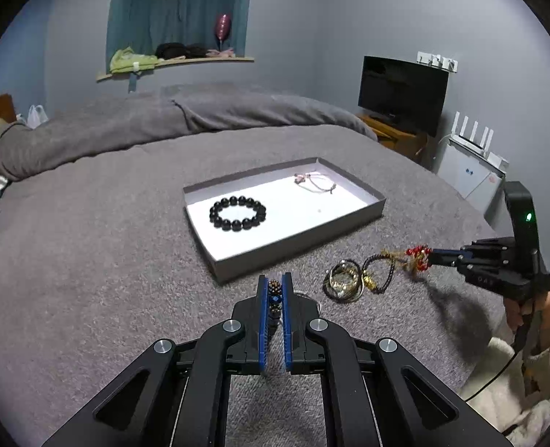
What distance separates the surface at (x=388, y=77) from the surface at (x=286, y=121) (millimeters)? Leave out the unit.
1046
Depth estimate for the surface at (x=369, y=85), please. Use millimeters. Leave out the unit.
1358
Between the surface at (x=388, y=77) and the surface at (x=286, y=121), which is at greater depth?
surface at (x=388, y=77)
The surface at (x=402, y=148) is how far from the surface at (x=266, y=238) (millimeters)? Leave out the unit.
1297
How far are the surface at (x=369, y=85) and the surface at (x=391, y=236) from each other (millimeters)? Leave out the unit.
1582
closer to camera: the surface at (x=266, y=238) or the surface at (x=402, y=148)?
surface at (x=266, y=238)
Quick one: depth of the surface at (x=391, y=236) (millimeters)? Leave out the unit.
321
